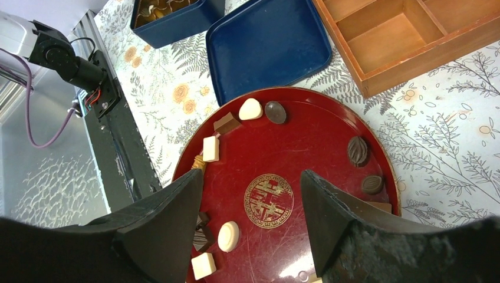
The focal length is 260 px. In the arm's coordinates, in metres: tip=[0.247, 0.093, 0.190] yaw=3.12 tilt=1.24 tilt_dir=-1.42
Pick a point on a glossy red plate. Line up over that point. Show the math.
Glossy red plate: at (269, 150)
Going straight down, the gripper lands at: (319, 203)
Offset right in the picture ≈ -0.061 m
Offset up in the picture ≈ 0.074 m
Picture right, in the arm's axes = (cos(yaw), sin(yaw)) = (cos(3.12), sin(3.12)) = (-1.000, 0.022)
Picture up, in the arm's axes = (-sin(yaw), cos(yaw)) = (-0.022, -1.000)
Move = offset right · picture right + offset up · picture up = -0.061 · (-1.000, 0.022) + 0.074 · (-0.022, -1.000) = (0.059, -0.075) m
Target = tip + move = (0.247, 0.093) + (0.059, -0.075) = (0.306, 0.018) m
Length of the move = √(0.059² + (-0.075)²) = 0.095 m
Lined up before moving (within 0.02 m)? 0.095 ≥ 0.02, so no
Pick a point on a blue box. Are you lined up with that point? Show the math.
Blue box: at (190, 20)
Going straight down, the gripper lands at: (319, 203)
Offset right in the picture ≈ -0.196 m
Offset up in the picture ≈ 0.329 m
Picture right, in the arm's axes = (cos(yaw), sin(yaw)) = (cos(3.12), sin(3.12)) = (-1.000, 0.022)
Picture up, in the arm's axes = (-sin(yaw), cos(yaw)) = (-0.022, -1.000)
Move = offset right · picture right + offset up · picture up = -0.196 · (-1.000, 0.022) + 0.329 · (-0.022, -1.000) = (0.189, -0.333) m
Target = tip + move = (0.247, 0.093) + (0.189, -0.333) = (0.436, -0.240) m
Length of the move = √(0.189² + (-0.333)²) = 0.383 m
Lined up (within 0.02 m)? 0.383 ≥ 0.02, so no
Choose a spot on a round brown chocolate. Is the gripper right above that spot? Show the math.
Round brown chocolate: at (275, 111)
Going straight down, the gripper lands at: (319, 203)
Offset right in the picture ≈ -0.043 m
Offset up in the picture ≈ 0.119 m
Picture right, in the arm's axes = (cos(yaw), sin(yaw)) = (cos(3.12), sin(3.12)) = (-1.000, 0.022)
Picture up, in the arm's axes = (-sin(yaw), cos(yaw)) = (-0.022, -1.000)
Move = offset right · picture right + offset up · picture up = -0.043 · (-1.000, 0.022) + 0.119 · (-0.022, -1.000) = (0.040, -0.120) m
Target = tip + move = (0.247, 0.093) + (0.040, -0.120) = (0.287, -0.027) m
Length of the move = √(0.040² + (-0.120)²) = 0.126 m
Lined up (within 0.02 m)? 0.126 ≥ 0.02, so no
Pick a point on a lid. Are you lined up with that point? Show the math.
Lid: at (267, 44)
Going straight down, the gripper lands at: (319, 203)
Offset right in the picture ≈ -0.058 m
Offset up in the picture ≈ 0.250 m
Picture right, in the arm's axes = (cos(yaw), sin(yaw)) = (cos(3.12), sin(3.12)) = (-1.000, 0.022)
Picture up, in the arm's axes = (-sin(yaw), cos(yaw)) = (-0.022, -1.000)
Move = offset right · picture right + offset up · picture up = -0.058 · (-1.000, 0.022) + 0.250 · (-0.022, -1.000) = (0.053, -0.251) m
Target = tip + move = (0.247, 0.093) + (0.053, -0.251) = (0.300, -0.158) m
Length of the move = √(0.053² + (-0.251)²) = 0.257 m
Lined up (within 0.02 m)? 0.257 ≥ 0.02, so no
